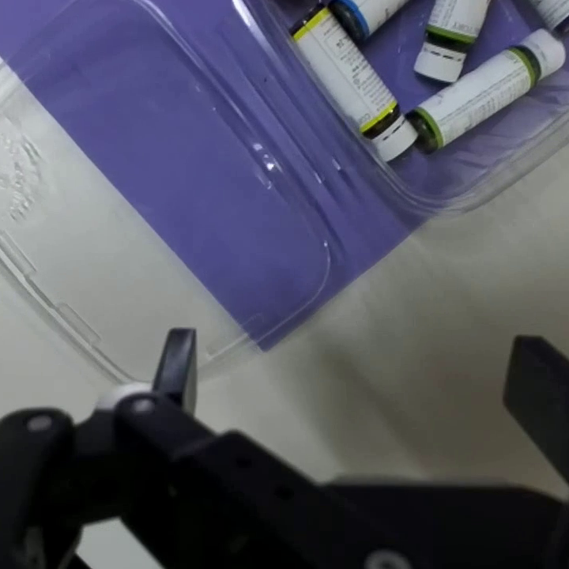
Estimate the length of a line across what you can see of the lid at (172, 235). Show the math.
Physical span ≈ 19.3 cm
Edge pixels: (3, 65), (275, 339)
Apparent span = √((275 − 3)² + (339 − 65)²) = 386 px
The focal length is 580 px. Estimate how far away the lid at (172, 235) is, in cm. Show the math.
Distance from the camera = focal length × physical span / apparent span = 580 × 19.3 / 386 = 29.0 cm
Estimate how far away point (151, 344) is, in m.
0.313
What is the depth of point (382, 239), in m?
0.312
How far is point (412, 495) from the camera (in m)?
0.094
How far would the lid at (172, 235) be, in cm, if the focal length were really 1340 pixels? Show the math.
Distance from the camera = focal length × physical span / apparent span = 1340 × 19.3 / 386 = 67.0 cm
